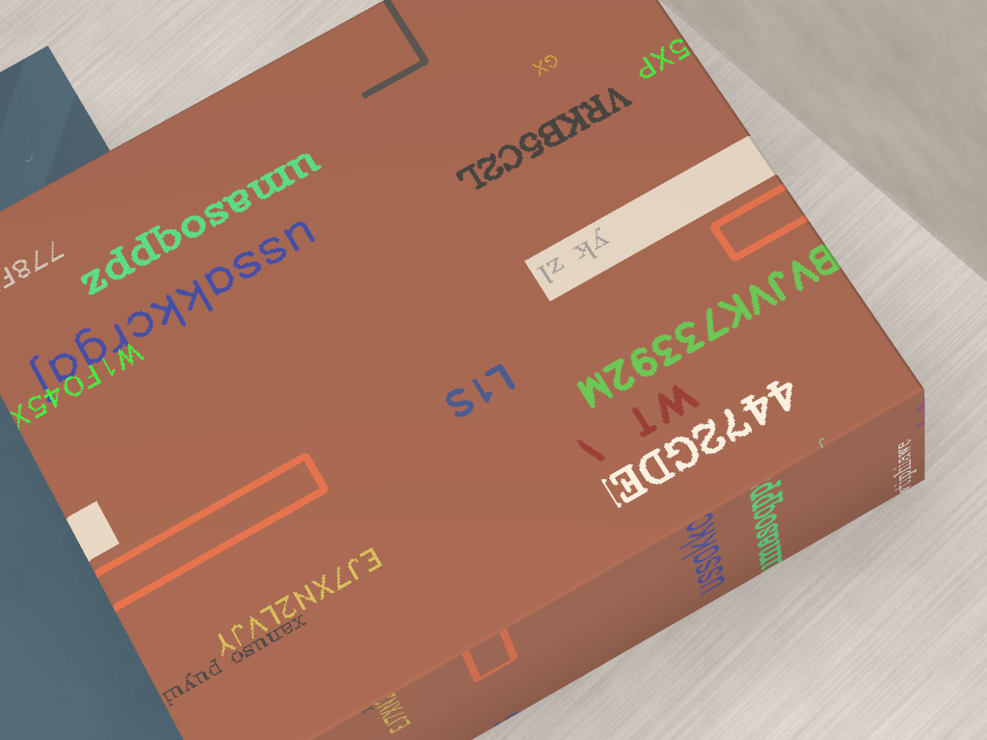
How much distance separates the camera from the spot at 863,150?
approx. 121.5 cm
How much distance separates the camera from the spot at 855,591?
approx. 80.2 cm
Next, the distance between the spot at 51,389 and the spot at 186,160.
approx. 7.1 cm
